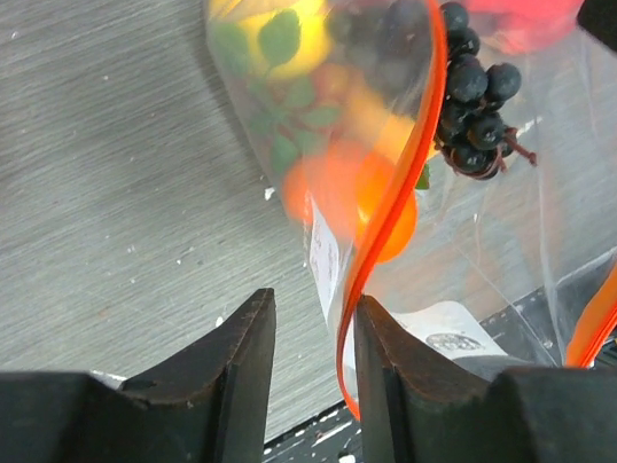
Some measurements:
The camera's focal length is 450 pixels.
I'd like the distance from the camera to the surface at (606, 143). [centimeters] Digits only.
41.8
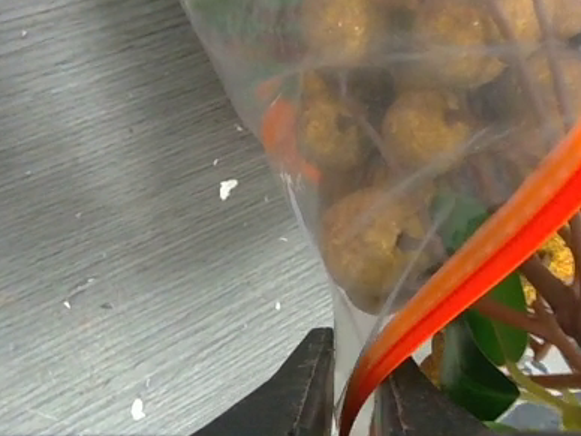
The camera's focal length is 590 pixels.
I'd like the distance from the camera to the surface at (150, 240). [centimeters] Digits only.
26.0
